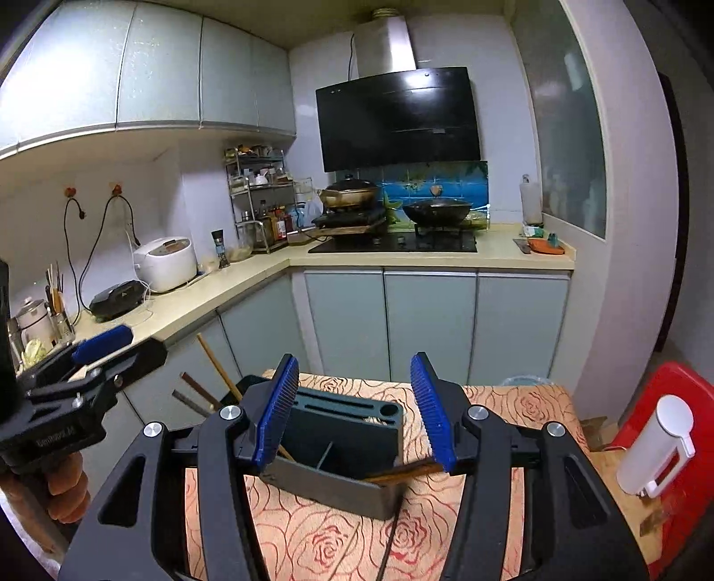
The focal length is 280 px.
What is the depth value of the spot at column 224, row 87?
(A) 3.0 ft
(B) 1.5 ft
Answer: (A) 3.0 ft
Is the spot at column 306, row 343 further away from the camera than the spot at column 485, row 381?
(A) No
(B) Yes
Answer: (B) Yes
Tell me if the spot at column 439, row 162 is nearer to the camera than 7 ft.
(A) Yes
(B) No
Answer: (A) Yes
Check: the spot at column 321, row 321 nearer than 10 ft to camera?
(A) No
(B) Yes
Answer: (B) Yes
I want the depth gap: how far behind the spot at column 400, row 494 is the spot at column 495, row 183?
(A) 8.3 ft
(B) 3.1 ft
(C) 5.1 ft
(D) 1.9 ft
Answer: (B) 3.1 ft
